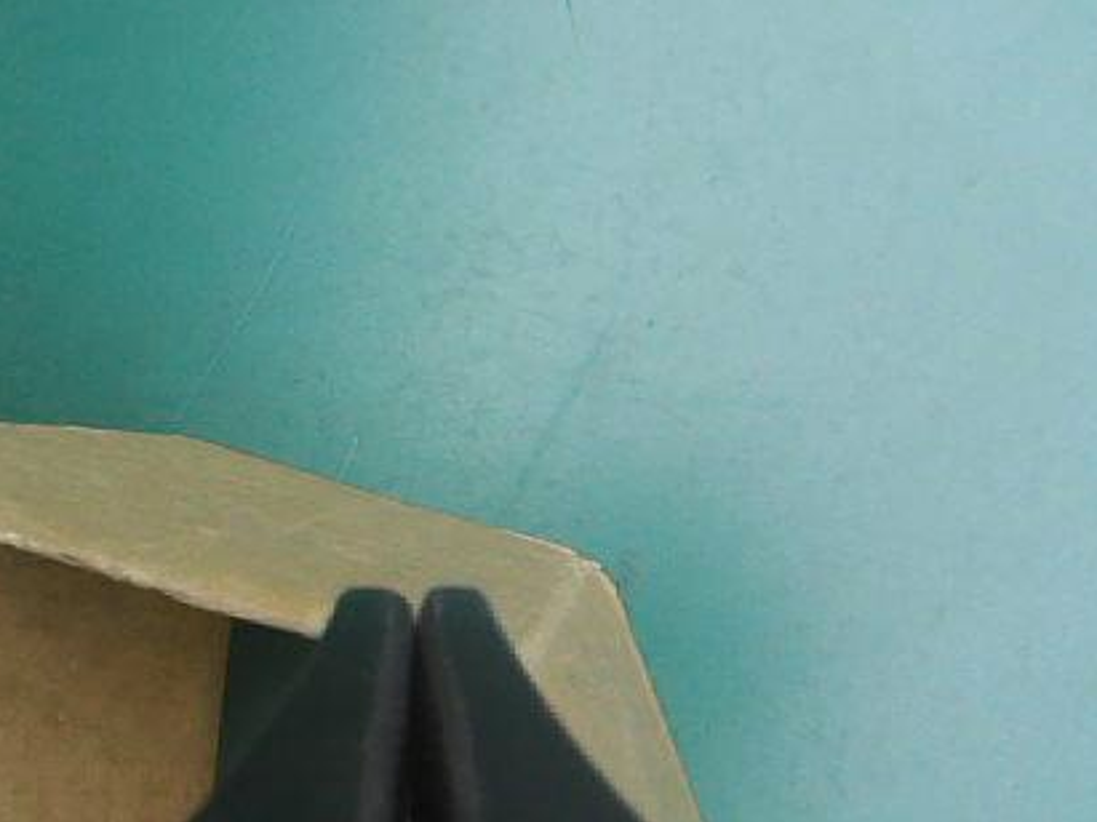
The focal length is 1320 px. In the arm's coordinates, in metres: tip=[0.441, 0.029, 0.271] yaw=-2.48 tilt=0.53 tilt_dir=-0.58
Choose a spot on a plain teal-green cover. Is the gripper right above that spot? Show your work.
Plain teal-green cover: at (700, 172)
Going straight down, the gripper lands at: (549, 586)
Gap right in the image ≈ 0.035 m
Gap up in the image ≈ 0.099 m
Image right, in the arm's axes = (cos(yaw), sin(yaw)) = (cos(-2.48), sin(-2.48)) = (-0.789, -0.614)
Image up, in the arm's axes = (-sin(yaw), cos(yaw)) = (0.614, -0.789)
Move = gap right × image right + gap up × image up = 0.035 × (-0.789, -0.614) + 0.099 × (0.614, -0.789) = (0.033, -0.100) m
New position = tip + move = (0.441, 0.029) + (0.033, -0.100) = (0.474, -0.071) m
Length of the move = √(0.033² + (-0.100)²) = 0.105 m
Lined up (within 0.02 m)? 0.105 ≥ 0.02, so no
